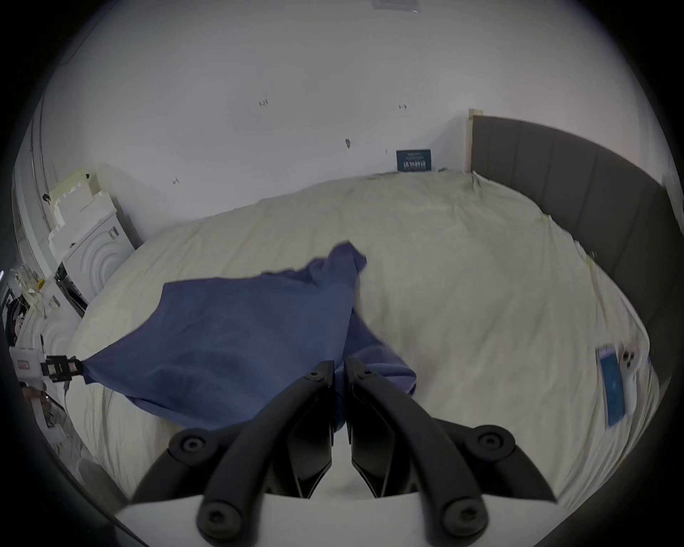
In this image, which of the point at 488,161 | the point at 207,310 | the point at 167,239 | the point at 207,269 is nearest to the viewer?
the point at 207,310

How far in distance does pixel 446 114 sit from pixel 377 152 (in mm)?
411

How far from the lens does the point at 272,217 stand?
664mm

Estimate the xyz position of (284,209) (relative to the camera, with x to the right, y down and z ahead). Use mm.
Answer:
(-215, -238, 706)

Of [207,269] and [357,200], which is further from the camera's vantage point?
[357,200]

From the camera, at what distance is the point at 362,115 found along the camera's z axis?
720mm

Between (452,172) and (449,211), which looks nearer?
(449,211)

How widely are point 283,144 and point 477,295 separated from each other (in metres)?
0.951

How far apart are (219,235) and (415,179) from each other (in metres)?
0.790

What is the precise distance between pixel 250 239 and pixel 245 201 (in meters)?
0.547

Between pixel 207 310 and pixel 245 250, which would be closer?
pixel 207 310

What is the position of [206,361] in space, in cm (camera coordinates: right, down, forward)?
(-21.5, 13.8, 25.4)

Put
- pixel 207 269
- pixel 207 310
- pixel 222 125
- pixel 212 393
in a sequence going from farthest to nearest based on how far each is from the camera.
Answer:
pixel 222 125
pixel 207 269
pixel 207 310
pixel 212 393

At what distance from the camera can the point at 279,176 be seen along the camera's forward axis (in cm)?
88.9

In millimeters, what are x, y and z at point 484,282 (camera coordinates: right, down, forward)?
(246, 14, 295)

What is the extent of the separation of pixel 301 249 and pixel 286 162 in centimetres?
63.3

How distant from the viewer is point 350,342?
25.4cm

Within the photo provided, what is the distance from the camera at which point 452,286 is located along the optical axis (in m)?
0.307

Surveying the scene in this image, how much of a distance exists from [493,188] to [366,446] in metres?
0.777

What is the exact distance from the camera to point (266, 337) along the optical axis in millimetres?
280

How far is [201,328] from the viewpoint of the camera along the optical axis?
31.1 cm

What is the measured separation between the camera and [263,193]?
3.089ft

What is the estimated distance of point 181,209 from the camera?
3.091ft
